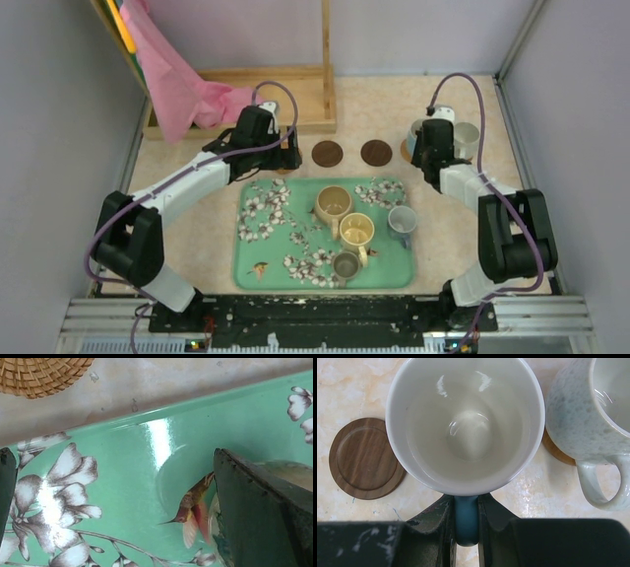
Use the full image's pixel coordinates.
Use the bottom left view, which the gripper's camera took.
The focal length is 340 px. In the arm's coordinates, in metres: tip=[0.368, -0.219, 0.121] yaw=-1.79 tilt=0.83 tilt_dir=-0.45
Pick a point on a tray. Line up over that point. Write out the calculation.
Tray: pixel (91, 424)
Going straight down, the gripper lands at: (84, 433)
Error right in the image ≈ 0.005 m
Error up in the image ≈ 0.006 m
Image right, in the arm's axes = (cos(yaw), sin(yaw)) = (cos(-1.79), sin(-1.79)) = (-0.217, -0.976)
Image up, in the arm's axes = (-sin(yaw), cos(yaw)) = (0.976, -0.217)
Move = error right × image right + error up × image up = 0.005 × (-0.217, -0.976) + 0.006 × (0.976, -0.217) = (0.005, -0.006) m
Goal = tip + move = (0.368, -0.219) + (0.005, -0.006) = (0.373, -0.225) m
Distance to move = √(0.005² + (-0.006)²) = 0.008 m
Lined up before the move (within 0.02 m)? 0.008 < 0.02, so yes
